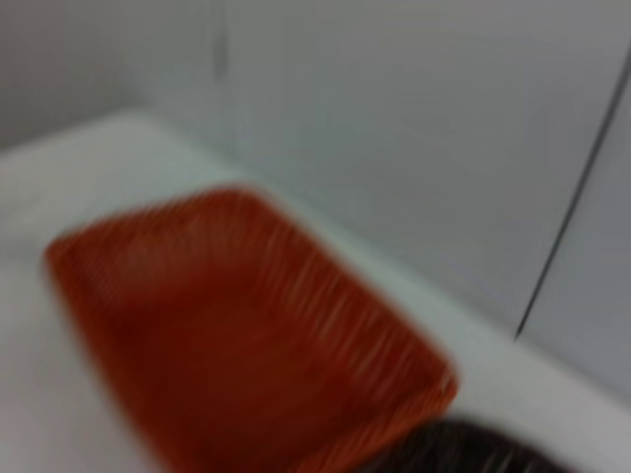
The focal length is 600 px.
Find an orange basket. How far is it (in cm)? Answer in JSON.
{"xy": [247, 326], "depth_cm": 54.5}
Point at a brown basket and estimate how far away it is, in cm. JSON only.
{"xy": [463, 448], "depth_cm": 42.9}
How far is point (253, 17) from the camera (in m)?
0.623
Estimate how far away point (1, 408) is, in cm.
46.5
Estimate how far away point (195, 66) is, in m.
0.722
